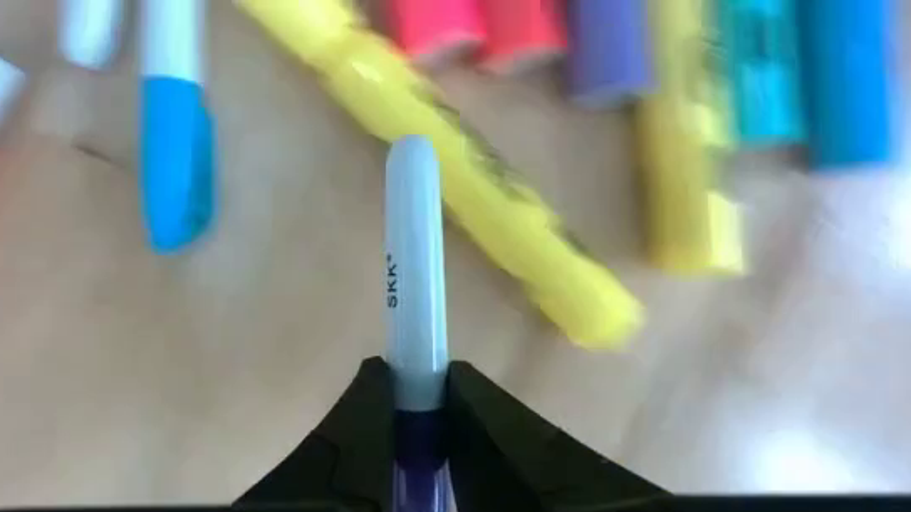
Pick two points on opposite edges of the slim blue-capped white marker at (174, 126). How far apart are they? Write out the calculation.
True span ≈ 1.5 cm
Edge pixels: (143, 126), (213, 126)
Span in the image = 213 - 143 = 70 px
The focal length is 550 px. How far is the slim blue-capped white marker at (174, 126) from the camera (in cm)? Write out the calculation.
Depth = focal length × true span / span in the image = 550 × 1.5 / 70 = 11.8 cm
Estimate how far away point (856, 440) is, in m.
0.165
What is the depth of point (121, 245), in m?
0.132
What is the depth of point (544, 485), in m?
0.061
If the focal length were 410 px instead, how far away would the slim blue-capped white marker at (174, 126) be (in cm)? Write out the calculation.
Depth = focal length × true span / span in the image = 410 × 1.5 / 70 = 8.8 cm
